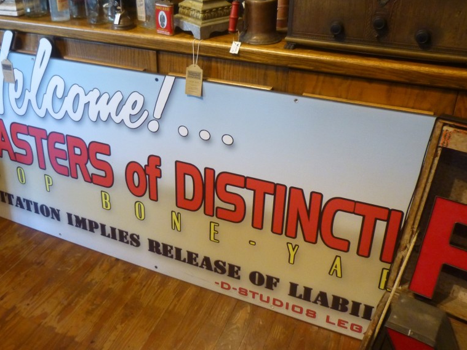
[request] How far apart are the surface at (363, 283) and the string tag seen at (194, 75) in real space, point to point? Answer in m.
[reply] 0.74
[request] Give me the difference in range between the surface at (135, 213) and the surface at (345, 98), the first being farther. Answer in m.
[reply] 0.44
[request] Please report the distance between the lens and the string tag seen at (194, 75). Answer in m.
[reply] 1.78
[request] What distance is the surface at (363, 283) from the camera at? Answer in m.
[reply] 1.78
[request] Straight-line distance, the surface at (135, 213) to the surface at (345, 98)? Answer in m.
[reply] 0.80
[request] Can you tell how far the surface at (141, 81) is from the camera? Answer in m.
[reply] 1.87
